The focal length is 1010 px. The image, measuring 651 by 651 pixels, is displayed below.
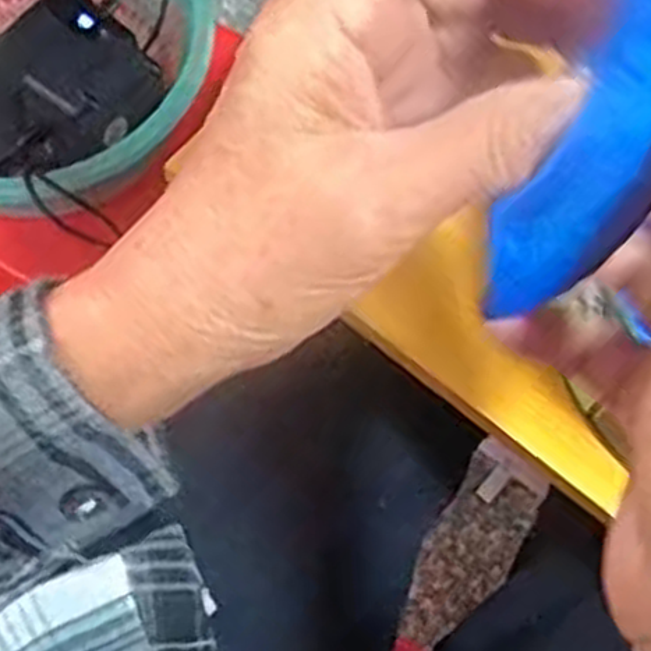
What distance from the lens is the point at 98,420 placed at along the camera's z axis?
0.25 metres

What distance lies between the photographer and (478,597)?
1.626 feet

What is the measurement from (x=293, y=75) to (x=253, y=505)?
0.985 feet

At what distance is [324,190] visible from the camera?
21.8 centimetres

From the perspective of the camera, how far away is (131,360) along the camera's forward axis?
24.1 centimetres

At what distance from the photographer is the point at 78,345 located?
9.50 inches

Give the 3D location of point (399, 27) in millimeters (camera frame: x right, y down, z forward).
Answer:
(17, -69, 239)

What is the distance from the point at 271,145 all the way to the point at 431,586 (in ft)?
1.13

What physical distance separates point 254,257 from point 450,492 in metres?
0.32

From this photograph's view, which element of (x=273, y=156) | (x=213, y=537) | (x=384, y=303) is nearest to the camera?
(x=273, y=156)

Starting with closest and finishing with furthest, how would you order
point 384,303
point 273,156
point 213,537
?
point 273,156
point 384,303
point 213,537

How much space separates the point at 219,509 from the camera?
1.549 ft

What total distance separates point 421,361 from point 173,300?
0.18 m

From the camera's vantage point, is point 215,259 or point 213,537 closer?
point 215,259

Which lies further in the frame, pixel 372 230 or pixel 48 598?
pixel 48 598

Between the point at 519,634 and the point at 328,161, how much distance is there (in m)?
0.33

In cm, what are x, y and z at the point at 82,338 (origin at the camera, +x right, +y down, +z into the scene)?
(-5.7, 0.3, 24.1)

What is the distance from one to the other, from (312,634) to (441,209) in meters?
0.34

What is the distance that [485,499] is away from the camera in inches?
19.67

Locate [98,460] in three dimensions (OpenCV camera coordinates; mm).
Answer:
(-58, 35, 259)

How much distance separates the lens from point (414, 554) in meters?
0.52

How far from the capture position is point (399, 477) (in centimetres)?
51.4
